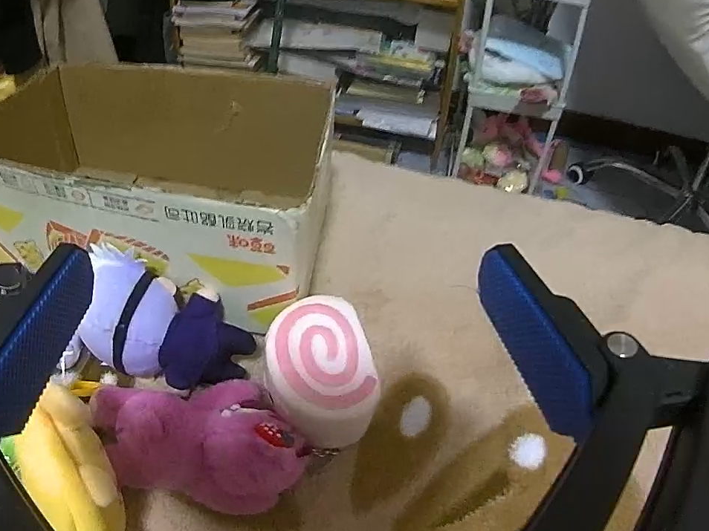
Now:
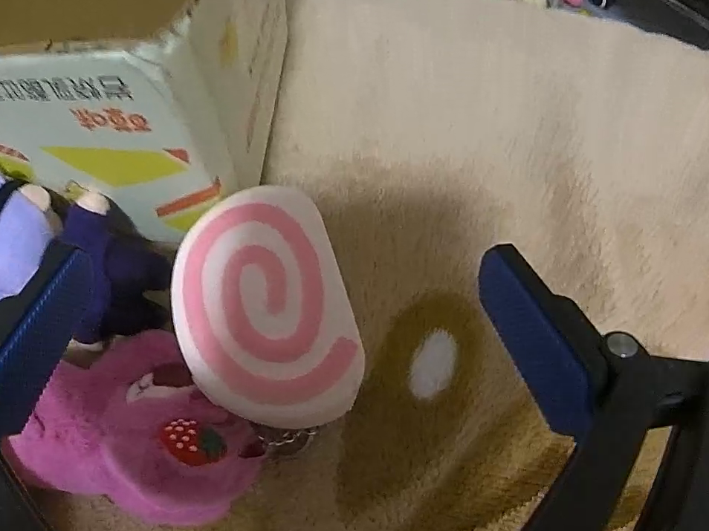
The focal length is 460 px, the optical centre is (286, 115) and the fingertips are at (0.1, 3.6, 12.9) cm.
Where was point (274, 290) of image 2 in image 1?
[331, 350]
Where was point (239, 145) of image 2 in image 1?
[307, 271]
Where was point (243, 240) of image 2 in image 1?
[313, 322]
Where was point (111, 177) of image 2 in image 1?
[228, 279]
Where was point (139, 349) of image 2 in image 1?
[228, 389]
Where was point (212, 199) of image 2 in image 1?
[291, 300]
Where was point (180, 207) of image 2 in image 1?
[266, 304]
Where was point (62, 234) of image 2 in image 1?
[183, 312]
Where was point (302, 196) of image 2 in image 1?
[346, 303]
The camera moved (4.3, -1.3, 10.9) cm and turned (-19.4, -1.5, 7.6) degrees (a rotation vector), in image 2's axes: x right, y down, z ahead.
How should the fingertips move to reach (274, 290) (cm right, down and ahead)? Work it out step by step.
Same point in image 1: (331, 350)
Lens distortion: too large to triangulate
Depth ≈ 12.9 cm
Right of the camera ≈ -0.3 cm
Down from the camera ≈ 5.2 cm
Offset = (right, down, depth) − fingertips = (-0.3, 5.2, 12.9) − (0.1, 3.6, 12.9) = (-0.4, 1.6, 0.0) cm
Would the fingertips close on that exact spot? maybe
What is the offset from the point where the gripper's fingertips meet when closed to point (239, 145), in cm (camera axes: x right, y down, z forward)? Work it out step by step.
Same point in image 1: (307, 271)
Lens distortion: small
With the camera's turn undone = (307, 271) rotated by (19.4, 1.5, -7.6) degrees = (327, 106)
Parallax in x = 327 − 239 = 88 px
Pixels from centre = 327 − 286 = 41 px
Depth = (focal length × move right − pixels from centre × move ahead) ÷ parallax = (460 × 4.3 − 41 × 10.9) ÷ 88 = (1978 − 446.9) ÷ 88 = 1531.1 ÷ 88 = 17.4 cm
Right of the camera = (x − centre x) × depth ÷ focal length = (239 − 286) × 17.4 ÷ 460 = -1.8 cm
Down from the camera = (y − centre y) × depth ÷ focal length = (145 − 115) × 17.4 ÷ 460 = 1.1 cm
Offset = (right, down, depth) − fingertips = (-1.8, 1.1, 17.4) − (0.1, 3.6, 12.9) = (-1.9, -2.5, 4.5) cm
Would the fingertips close on that exact spot? no
